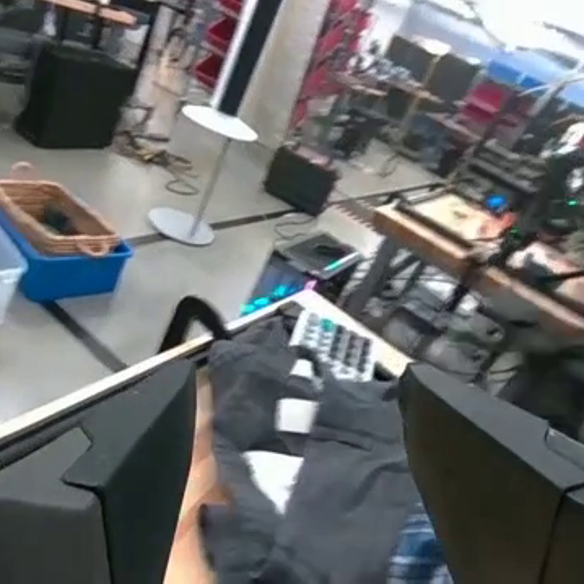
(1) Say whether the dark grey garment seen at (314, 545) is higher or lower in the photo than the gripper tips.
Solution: lower
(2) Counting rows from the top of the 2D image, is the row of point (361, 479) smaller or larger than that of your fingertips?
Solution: larger
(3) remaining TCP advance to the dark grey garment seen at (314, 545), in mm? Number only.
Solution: 271
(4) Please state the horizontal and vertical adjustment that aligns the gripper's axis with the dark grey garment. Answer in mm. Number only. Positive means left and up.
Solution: -42, -318
